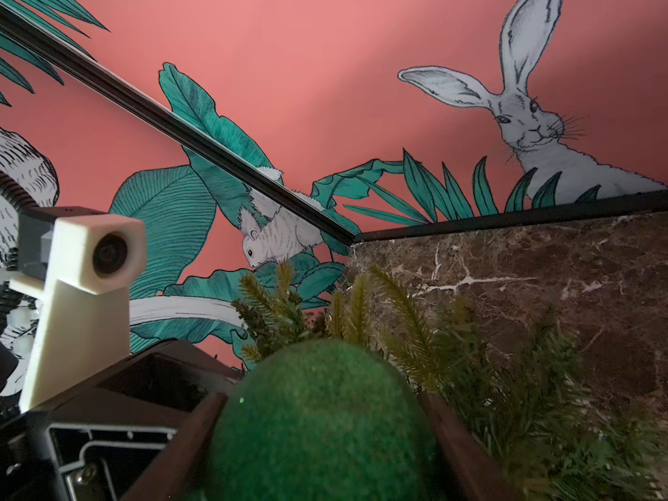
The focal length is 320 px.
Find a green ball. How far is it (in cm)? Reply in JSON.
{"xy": [323, 431], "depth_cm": 6.7}
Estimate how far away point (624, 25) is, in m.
0.261
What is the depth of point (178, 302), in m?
0.663
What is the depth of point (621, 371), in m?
0.322
